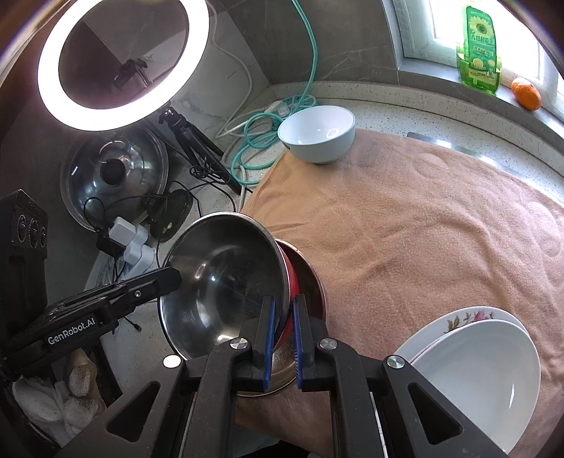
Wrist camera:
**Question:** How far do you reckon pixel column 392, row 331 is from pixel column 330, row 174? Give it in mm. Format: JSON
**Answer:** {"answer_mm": 214}

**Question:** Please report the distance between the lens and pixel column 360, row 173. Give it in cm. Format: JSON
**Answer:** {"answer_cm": 26.9}

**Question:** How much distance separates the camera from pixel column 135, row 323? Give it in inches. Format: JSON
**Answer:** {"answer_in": 14.3}

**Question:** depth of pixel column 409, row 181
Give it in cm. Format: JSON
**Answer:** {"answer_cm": 23.7}

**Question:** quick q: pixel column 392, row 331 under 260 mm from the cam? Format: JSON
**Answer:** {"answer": true}

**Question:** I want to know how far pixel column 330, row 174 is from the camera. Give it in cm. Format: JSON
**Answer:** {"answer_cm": 28.7}

